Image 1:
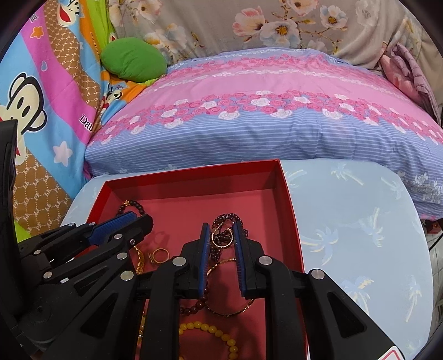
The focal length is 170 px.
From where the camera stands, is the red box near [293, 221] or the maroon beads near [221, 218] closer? The red box
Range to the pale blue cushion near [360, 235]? 142 mm
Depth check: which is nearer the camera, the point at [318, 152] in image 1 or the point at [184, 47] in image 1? The point at [318, 152] in image 1
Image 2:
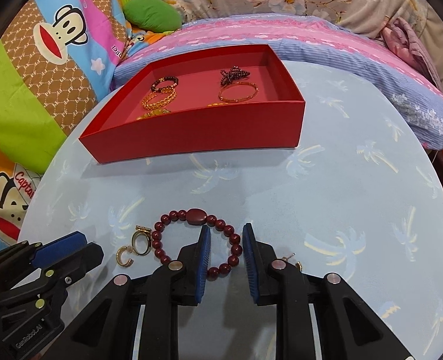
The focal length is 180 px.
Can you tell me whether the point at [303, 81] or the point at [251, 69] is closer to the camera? The point at [303, 81]
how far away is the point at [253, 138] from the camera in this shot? 158 mm
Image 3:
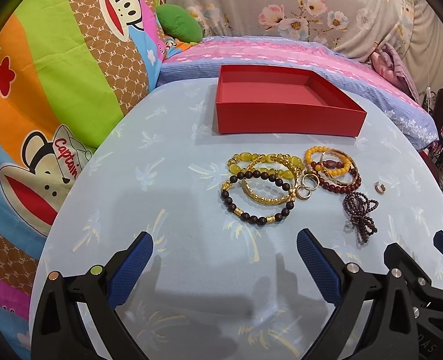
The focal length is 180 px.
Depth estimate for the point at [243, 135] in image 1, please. 261 mm
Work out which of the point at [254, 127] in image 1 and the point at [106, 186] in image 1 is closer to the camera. The point at [106, 186] in image 1
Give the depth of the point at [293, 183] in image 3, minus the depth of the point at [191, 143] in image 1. -94 mm
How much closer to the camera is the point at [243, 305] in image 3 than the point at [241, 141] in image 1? 152 mm
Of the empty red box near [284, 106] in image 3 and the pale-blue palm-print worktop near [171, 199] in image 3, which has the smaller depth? The pale-blue palm-print worktop
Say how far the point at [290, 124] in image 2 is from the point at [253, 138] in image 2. 36 mm
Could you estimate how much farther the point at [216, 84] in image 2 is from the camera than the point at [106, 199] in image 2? 103 mm
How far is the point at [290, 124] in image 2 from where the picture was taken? 141 mm
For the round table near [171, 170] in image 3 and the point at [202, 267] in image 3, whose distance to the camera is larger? The round table near [171, 170] in image 3
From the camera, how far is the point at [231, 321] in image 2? 91 mm
